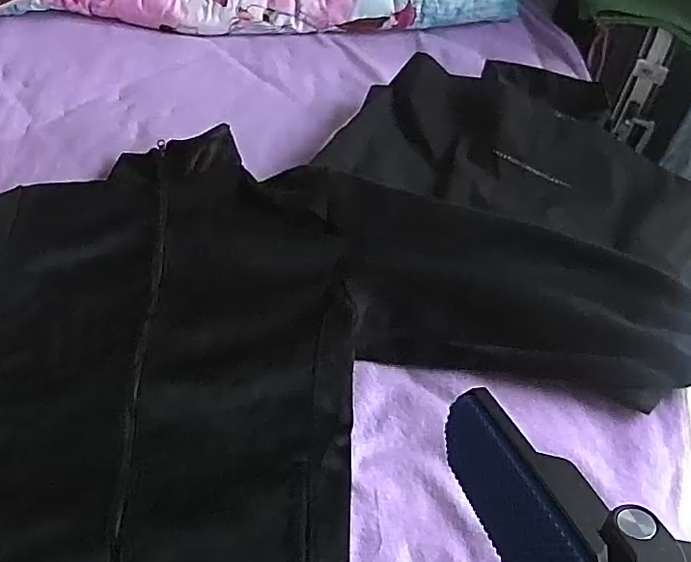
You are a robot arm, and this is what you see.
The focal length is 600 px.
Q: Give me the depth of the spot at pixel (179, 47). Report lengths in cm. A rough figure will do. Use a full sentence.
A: The spot at pixel (179, 47) appears at a camera distance of 106 centimeters.
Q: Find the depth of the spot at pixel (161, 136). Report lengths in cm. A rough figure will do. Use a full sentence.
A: From the viewpoint of this photo, the spot at pixel (161, 136) is 92 centimeters away.
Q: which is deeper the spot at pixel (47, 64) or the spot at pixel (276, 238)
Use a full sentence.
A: Comparing the spot at pixel (276, 238) and the spot at pixel (47, 64), the more distant object is the spot at pixel (47, 64).
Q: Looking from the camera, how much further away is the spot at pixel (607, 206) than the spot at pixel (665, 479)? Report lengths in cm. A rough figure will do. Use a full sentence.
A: Compared with the spot at pixel (665, 479), the spot at pixel (607, 206) is farther from the lens by 15 centimeters.
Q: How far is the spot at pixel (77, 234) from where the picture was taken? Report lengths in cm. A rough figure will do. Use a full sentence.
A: Along the camera's viewing axis, the spot at pixel (77, 234) is 76 centimeters out.
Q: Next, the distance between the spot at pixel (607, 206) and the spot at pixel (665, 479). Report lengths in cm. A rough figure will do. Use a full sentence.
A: The distance from the spot at pixel (607, 206) to the spot at pixel (665, 479) is 36 centimeters.
